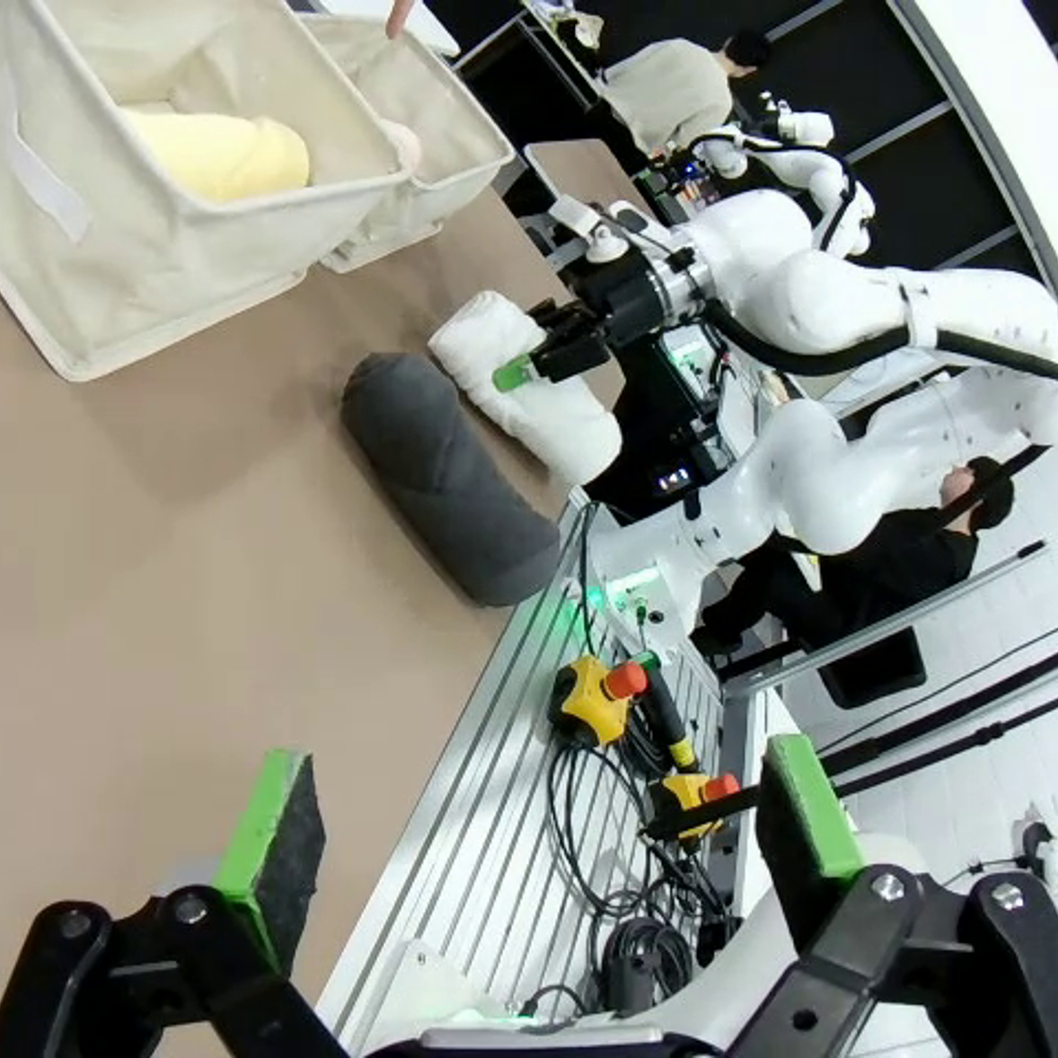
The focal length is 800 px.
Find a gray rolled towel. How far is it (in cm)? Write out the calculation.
Location: (452, 477)
Edge pixels: (361, 360), (530, 594)
Size in the image = √((530 - 361)² + (594 - 360)²) = 289 px
True size ≈ 21.0 cm
Depth = focal length · true size / size in the image = 800 · 21.0 / 289 = 58.1 cm
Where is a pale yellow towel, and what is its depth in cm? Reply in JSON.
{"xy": [225, 150], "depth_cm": 46.8}
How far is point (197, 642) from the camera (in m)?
0.39
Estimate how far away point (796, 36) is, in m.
3.30
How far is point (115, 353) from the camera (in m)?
0.41
